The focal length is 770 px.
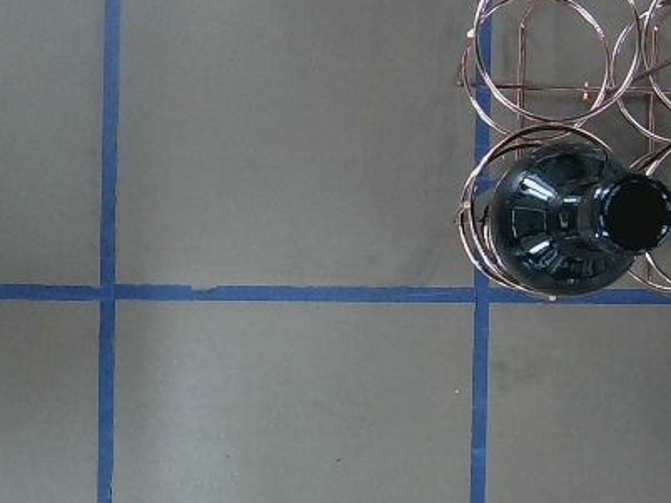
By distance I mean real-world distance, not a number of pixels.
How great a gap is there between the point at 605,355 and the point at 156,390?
0.968 ft

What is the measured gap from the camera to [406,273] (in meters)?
0.504

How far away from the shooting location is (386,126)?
506 millimetres

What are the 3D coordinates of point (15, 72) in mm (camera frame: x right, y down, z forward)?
(-206, -116, 528)

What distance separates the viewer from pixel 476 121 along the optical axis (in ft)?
1.641

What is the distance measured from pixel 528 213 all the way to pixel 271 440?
0.852 ft

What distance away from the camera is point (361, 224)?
19.95 inches

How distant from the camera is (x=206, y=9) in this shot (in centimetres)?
51.7

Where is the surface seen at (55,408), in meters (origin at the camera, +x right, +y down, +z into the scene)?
(-0.181, 0.103, 0.524)

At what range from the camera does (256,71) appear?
51.4cm

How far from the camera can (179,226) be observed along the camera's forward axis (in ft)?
1.699

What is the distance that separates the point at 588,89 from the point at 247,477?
1.106 feet

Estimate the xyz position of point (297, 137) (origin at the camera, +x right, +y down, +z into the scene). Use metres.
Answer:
(-0.024, -0.074, 0.511)

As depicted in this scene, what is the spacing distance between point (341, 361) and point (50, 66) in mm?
269

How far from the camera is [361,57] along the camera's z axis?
0.508 meters

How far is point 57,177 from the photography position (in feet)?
1.724

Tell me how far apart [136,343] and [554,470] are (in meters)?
0.287

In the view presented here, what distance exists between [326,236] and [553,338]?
0.163 metres
